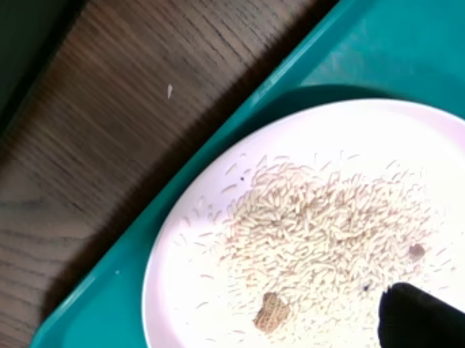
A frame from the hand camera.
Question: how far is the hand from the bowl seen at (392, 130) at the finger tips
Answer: 14.5 cm

